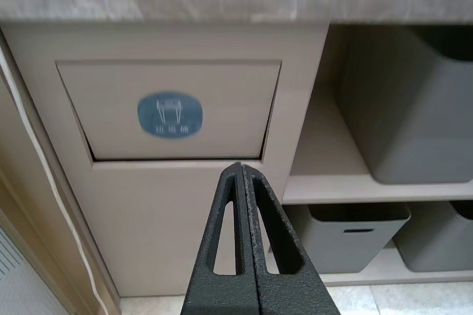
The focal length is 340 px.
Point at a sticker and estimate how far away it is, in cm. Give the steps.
Position in the image: (168, 109)
Edges: (137, 115), (202, 115)
Size in pixels = 202 - 137 = 65 px
True size: about 9.8 cm
Distance from the camera = focal length * true size / size in pixels = 340 * 9.8 / 65 = 51.3 cm
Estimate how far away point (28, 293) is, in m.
0.631
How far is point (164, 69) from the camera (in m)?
0.449
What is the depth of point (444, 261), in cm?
97.9
